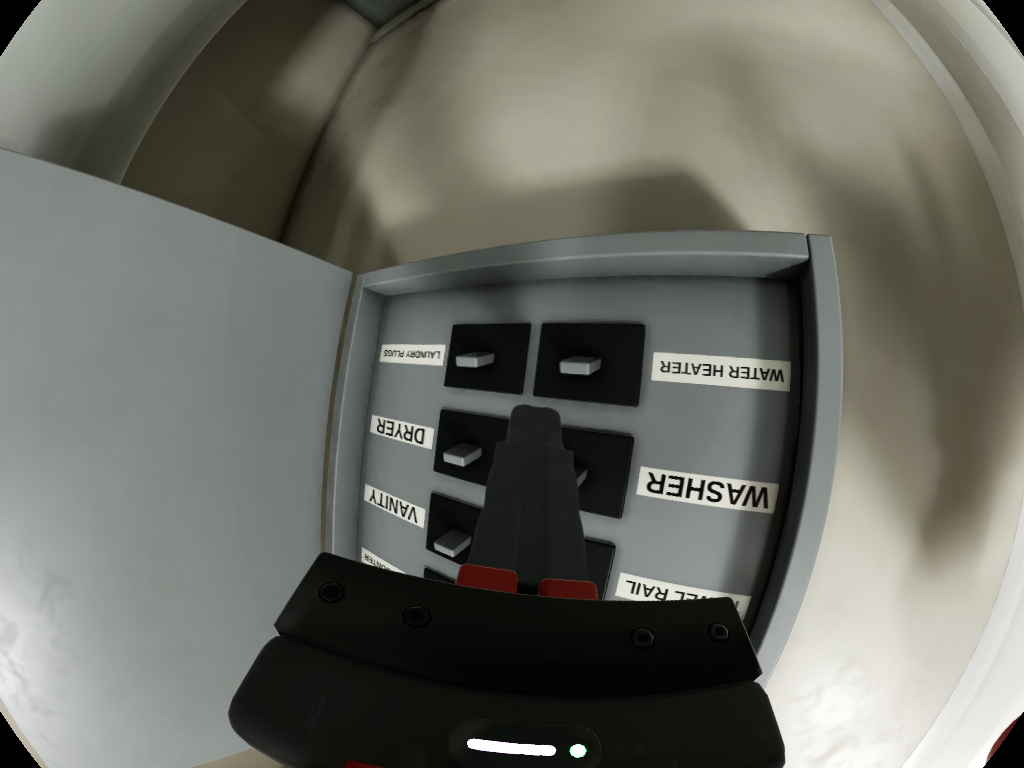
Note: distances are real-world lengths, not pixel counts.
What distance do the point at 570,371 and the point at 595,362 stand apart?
0.02 meters

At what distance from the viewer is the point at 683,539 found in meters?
0.17

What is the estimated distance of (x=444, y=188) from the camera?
39.9 centimetres

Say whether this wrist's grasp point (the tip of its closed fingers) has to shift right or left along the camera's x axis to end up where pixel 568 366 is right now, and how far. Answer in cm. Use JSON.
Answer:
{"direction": "right", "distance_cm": 2.1}

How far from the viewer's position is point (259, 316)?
9.08 inches

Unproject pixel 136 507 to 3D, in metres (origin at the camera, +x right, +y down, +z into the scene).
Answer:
(-0.255, 0.084, 0.144)

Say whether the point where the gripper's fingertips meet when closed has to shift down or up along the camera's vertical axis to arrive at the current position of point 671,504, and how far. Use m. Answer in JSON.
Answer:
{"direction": "down", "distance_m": 0.049}

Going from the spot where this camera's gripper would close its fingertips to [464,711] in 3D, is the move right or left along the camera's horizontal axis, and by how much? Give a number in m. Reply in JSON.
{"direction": "left", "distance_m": 0.016}

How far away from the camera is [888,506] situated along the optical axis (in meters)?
0.15

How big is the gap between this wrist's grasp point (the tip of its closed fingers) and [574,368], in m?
0.05

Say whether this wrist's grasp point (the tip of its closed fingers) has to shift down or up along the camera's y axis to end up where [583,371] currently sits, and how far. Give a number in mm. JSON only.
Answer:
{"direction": "up", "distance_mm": 25}

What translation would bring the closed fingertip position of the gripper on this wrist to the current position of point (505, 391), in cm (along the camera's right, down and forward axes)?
(-1.5, -1.3, 7.6)

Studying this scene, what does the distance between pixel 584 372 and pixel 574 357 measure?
0.02m

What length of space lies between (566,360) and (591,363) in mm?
15

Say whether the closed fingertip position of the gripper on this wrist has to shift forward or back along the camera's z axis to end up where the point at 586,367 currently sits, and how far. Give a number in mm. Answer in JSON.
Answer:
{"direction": "forward", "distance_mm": 28}

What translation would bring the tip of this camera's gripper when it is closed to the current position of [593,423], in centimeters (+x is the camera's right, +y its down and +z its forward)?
(3.8, 0.6, 4.5)

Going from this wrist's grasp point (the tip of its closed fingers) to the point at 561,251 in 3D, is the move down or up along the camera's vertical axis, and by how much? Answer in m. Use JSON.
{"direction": "up", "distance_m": 0.095}

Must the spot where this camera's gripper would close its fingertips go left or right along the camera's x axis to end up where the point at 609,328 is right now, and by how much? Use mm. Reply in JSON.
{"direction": "right", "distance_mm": 48}

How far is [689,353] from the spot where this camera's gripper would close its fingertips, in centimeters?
9.7

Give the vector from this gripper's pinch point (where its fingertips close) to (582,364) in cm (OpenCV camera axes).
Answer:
(2.8, -2.8, 2.9)
